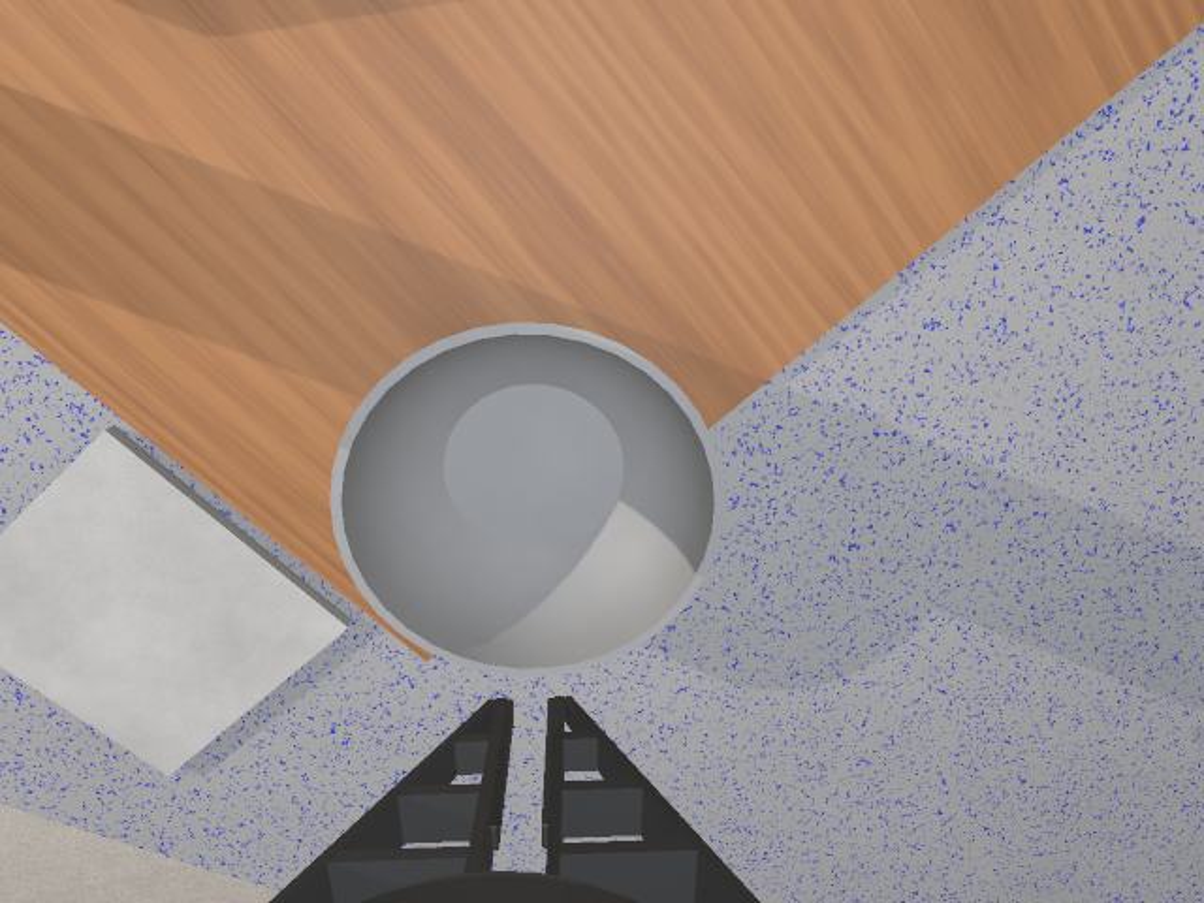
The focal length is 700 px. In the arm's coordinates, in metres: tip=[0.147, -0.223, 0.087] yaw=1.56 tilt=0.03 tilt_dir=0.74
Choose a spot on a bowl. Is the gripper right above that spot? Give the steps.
Bowl: pixel (527, 499)
Going straight down, the gripper lands at: (541, 492)
Error right in the picture ≈ -0.004 m
Error up in the picture ≈ -0.002 m
Picture right, in the arm's axes = (cos(yaw), sin(yaw)) = (cos(1.56), sin(1.56)) = (0.011, 1.000)
Picture up, in the arm's axes = (-sin(yaw), cos(yaw)) = (-1.000, 0.011)
Move = error right * picture right + error up * picture up = -0.004 * (0.011, 1.000) + (-0.002) * (-1.000, 0.011) = (0.002, -0.004) m
New position = tip + move = (0.147, -0.223) + (0.002, -0.004) = (0.149, -0.227) m
Distance to move = sqrt(0.002^2 + (-0.004)^2) = 0.004 m
Lined up (within 0.02 m)? 0.004 < 0.02, so yes
